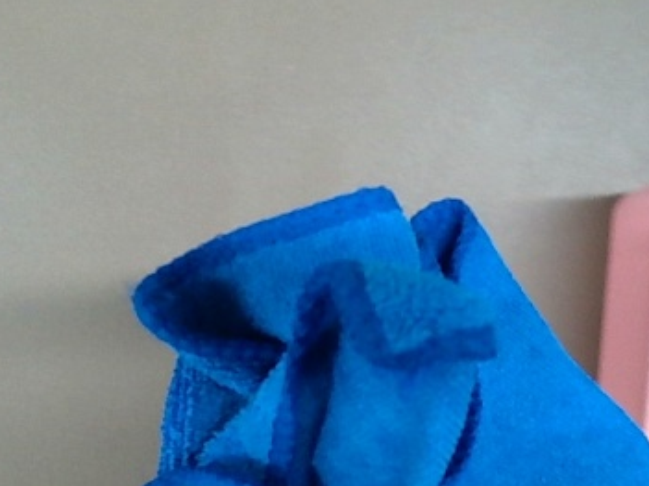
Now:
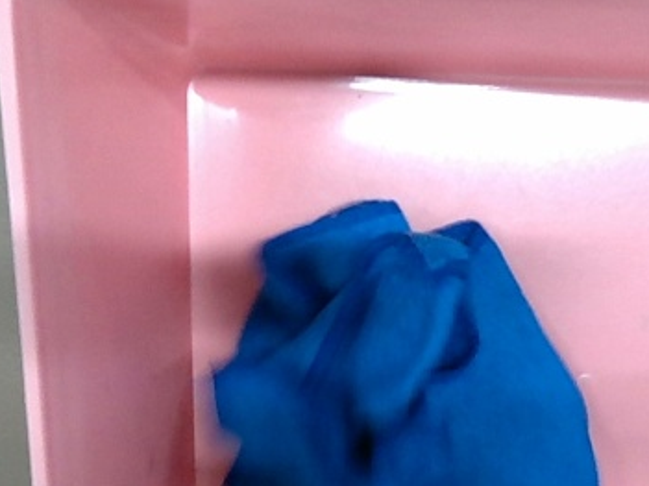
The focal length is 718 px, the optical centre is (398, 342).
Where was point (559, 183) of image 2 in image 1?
out of view
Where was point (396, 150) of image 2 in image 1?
out of view
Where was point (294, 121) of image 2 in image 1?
out of view
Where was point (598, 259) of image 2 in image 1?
out of view
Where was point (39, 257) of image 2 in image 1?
out of view
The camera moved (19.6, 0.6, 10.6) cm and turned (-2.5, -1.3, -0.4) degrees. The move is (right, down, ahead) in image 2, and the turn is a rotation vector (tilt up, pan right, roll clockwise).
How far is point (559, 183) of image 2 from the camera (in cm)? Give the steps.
Same point in image 1: out of view, so can't triangulate
Depth: about 25.5 cm
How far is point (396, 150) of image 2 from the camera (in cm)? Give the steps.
Same point in image 1: out of view, so can't triangulate
Depth: about 25.4 cm
